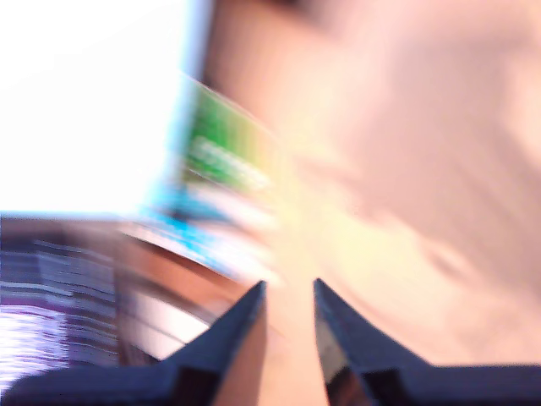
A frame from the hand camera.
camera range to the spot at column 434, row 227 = 30.0 centimetres.
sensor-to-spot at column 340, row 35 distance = 33.9 centimetres.
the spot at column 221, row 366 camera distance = 7.9 centimetres.
